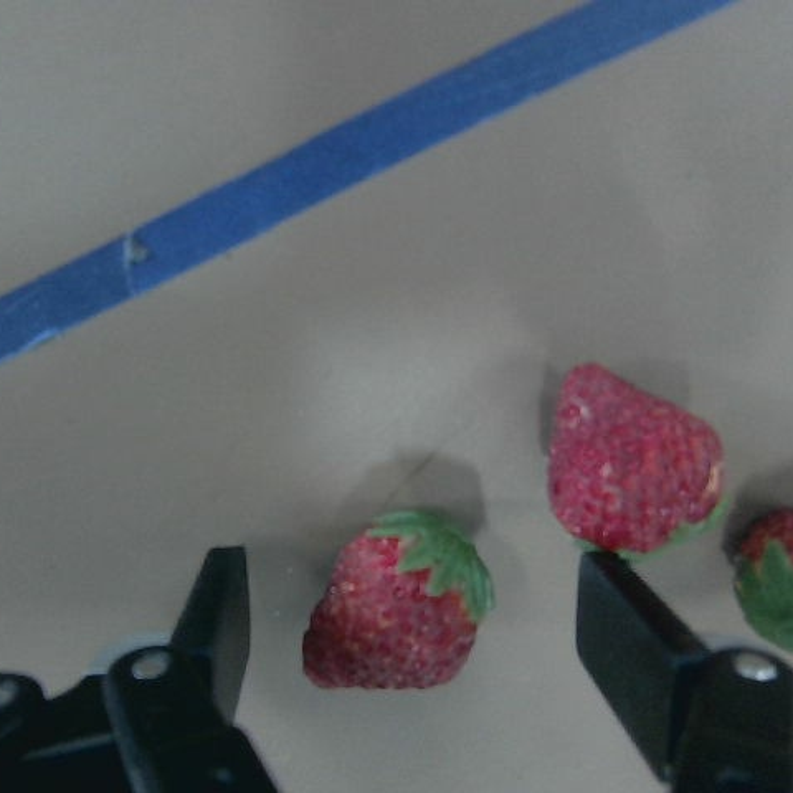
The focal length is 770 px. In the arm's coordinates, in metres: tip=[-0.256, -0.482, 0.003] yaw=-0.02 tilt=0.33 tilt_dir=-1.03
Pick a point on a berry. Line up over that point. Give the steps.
Berry: pixel (395, 620)
Going straight down, the gripper lands at: (414, 581)
Offset right in the image ≈ -0.008 m
Offset up in the image ≈ 0.009 m (measured in the arm's xy plane; from this camera angle, the point appears below the landing spot)
Image right, in the arm's axes = (cos(yaw), sin(yaw)) = (cos(-0.02), sin(-0.02)) = (1.000, -0.020)
Image up, in the arm's axes = (-sin(yaw), cos(yaw)) = (0.020, 1.000)
Move = offset right × image right + offset up × image up = -0.008 × (1.000, -0.020) + 0.009 × (0.020, 1.000) = (-0.008, 0.009) m
New position = tip + move = (-0.256, -0.482) + (-0.008, 0.009) = (-0.264, -0.473) m
Distance to move = √((-0.008)² + 0.009²) = 0.012 m
Lined up before the move (within 0.02 m)? 0.012 < 0.02, so yes
